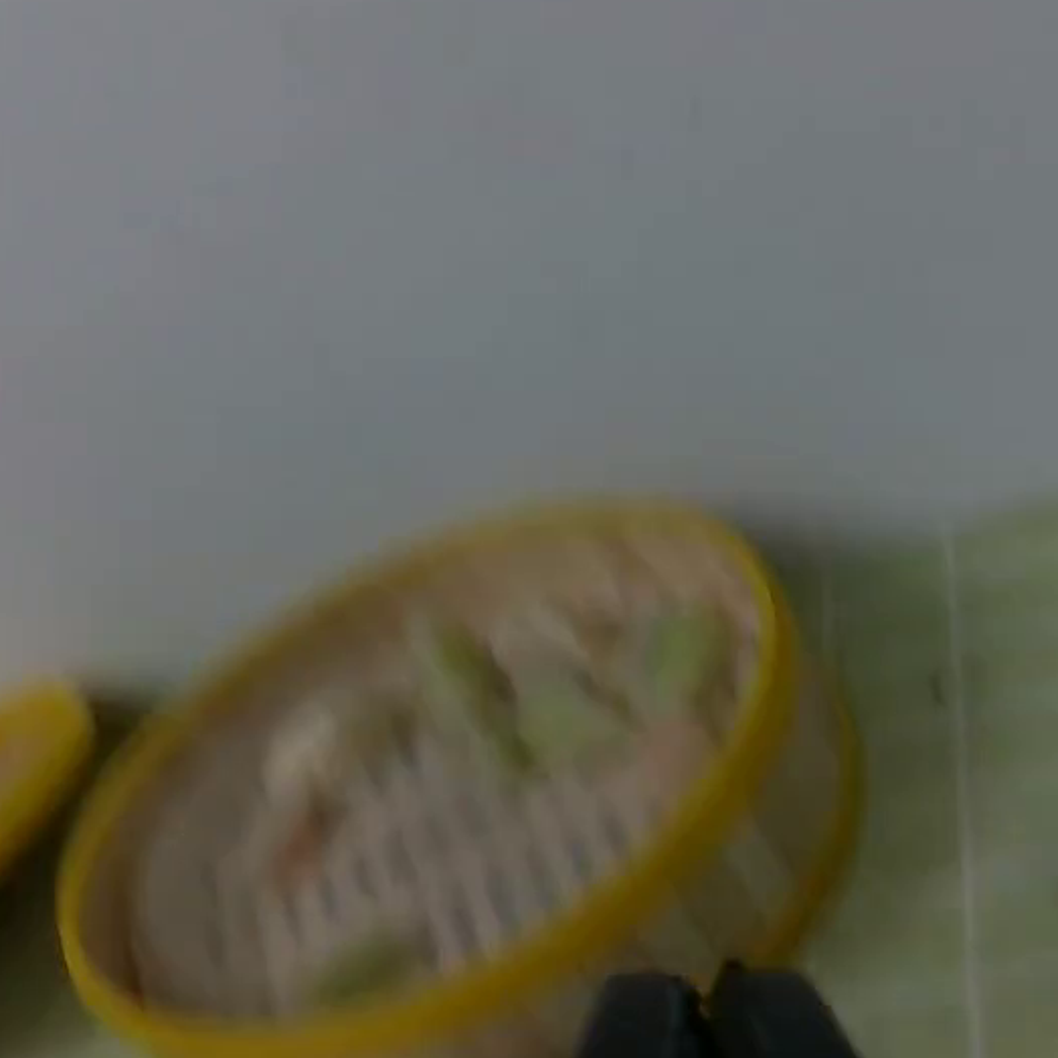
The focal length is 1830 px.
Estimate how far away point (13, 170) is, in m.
0.629
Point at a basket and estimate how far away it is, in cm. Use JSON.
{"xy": [609, 891], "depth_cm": 49.3}
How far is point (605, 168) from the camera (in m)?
0.604
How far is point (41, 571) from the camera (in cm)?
75.5
